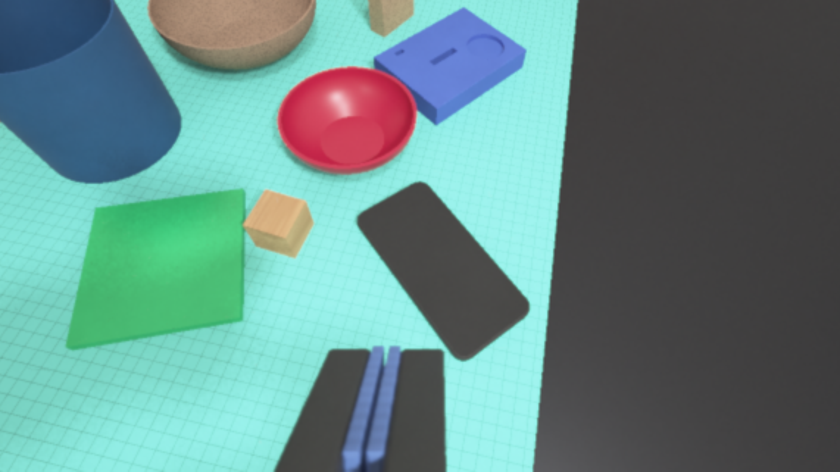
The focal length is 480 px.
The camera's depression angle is 61°.
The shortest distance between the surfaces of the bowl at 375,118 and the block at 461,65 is 0.5 in.
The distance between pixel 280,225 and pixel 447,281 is 5.0 in.
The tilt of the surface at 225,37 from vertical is 90°.
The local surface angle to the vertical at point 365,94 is 45°.
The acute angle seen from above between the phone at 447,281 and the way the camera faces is 35°.
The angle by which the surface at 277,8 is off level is 36°.
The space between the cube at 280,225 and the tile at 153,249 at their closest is 0.3 in.
